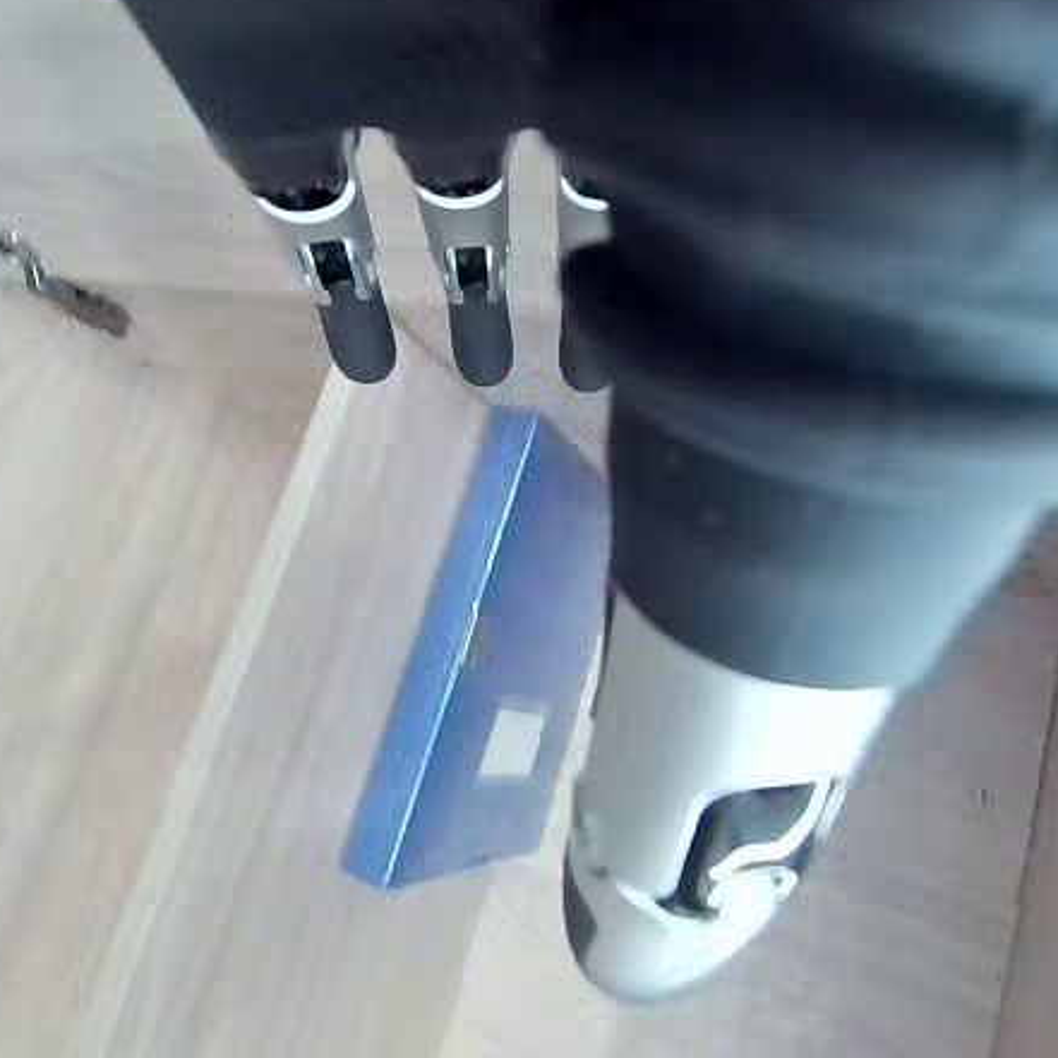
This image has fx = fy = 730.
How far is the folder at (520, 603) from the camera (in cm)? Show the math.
Real span ≈ 28.9 cm
Endpoints: (430, 876), (573, 444)
Span in pixels = sqrt((573 - 430)^2 + (876 - 444)^2) = 455 px
Depth = focal length * real span / span in pixels = 730 * 28.9 / 455 = 46.4 cm
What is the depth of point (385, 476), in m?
0.394
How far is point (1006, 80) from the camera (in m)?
0.035
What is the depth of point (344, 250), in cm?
13.9
